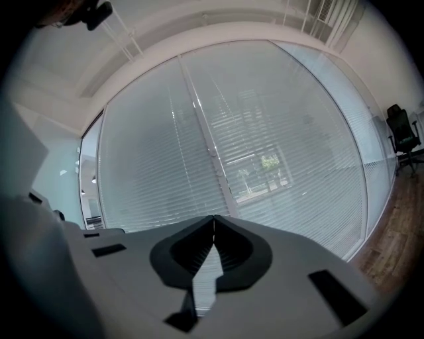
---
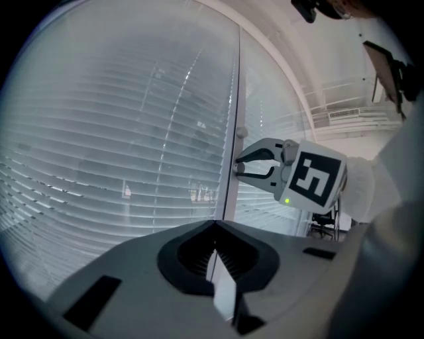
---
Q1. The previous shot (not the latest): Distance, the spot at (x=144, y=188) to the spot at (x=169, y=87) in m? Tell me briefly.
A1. Close to 0.839 meters.

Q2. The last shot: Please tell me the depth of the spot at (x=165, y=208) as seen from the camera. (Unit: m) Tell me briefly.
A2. The camera is 0.197 meters from the spot at (x=165, y=208).

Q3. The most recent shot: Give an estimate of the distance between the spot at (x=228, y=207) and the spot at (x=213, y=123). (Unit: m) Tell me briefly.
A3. ~0.230 meters

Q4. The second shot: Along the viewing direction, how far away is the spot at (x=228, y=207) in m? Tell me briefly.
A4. The depth is 0.244 meters.

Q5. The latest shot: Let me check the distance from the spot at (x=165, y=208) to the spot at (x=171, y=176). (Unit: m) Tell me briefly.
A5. Just about 0.073 meters.

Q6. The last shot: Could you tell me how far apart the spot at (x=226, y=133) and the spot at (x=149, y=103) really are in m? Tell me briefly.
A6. Somewhere around 0.213 meters.

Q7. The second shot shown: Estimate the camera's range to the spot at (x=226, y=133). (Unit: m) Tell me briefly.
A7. Looks like 0.282 meters.

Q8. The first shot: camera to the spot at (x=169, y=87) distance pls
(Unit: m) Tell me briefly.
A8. Roughly 0.681 meters from the viewpoint.

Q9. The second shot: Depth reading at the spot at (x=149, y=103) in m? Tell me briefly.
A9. 0.173 meters.

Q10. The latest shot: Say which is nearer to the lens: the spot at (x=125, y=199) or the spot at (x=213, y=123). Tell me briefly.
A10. I'd say the spot at (x=125, y=199).

